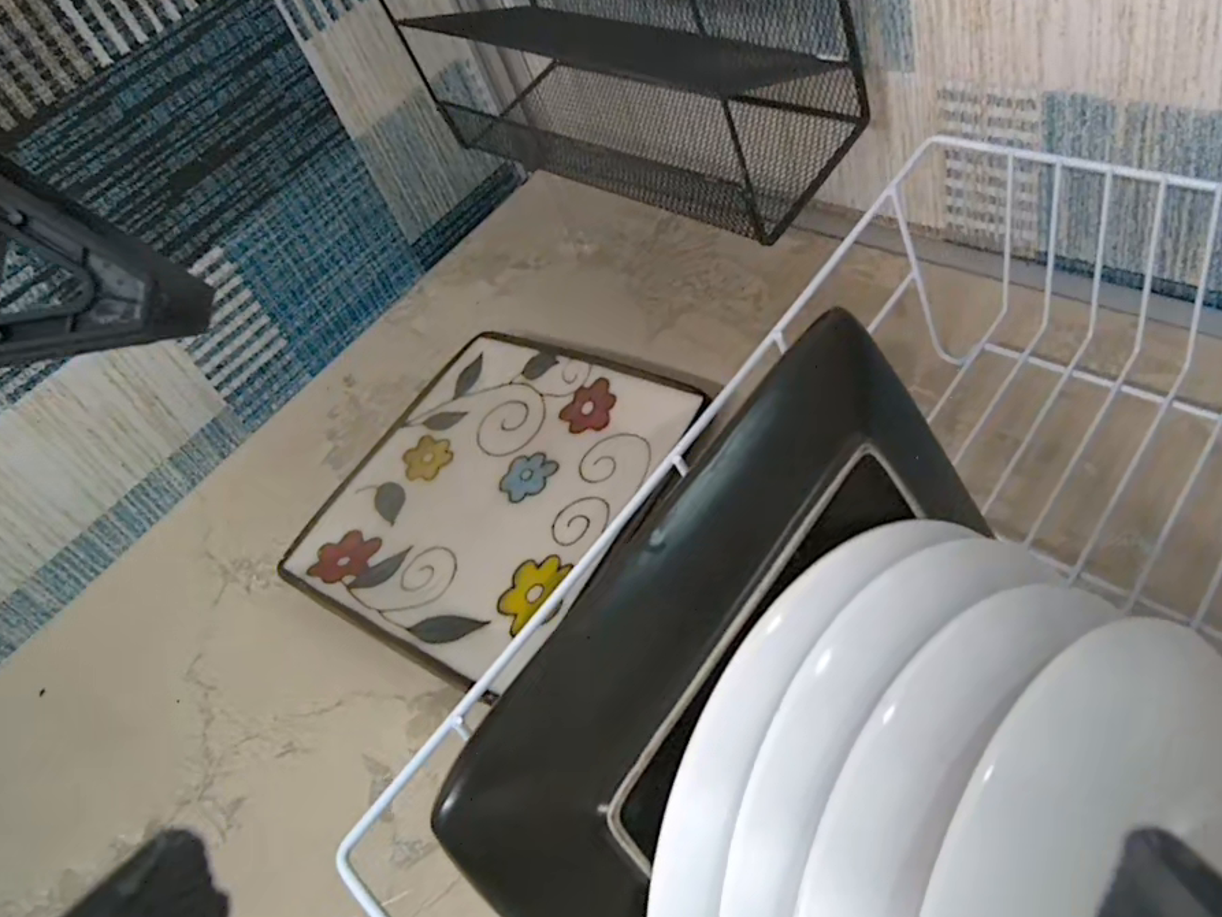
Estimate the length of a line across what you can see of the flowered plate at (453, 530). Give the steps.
Physical span ≈ 21.3 cm
Opposite edges: (371, 628), (598, 358)
Span in the image = √((598 − 371)² + (628 − 358)²) = 353 px
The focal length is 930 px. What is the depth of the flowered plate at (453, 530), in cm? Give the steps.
Distance = focal length × physical span / span in the image = 930 × 21.3 / 353 = 56.1 cm
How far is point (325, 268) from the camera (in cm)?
81.9
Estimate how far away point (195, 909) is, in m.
0.09
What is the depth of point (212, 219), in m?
0.73
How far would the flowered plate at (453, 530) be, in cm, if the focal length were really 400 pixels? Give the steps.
Distance = focal length × physical span / span in the image = 400 × 21.3 / 353 = 24.1 cm
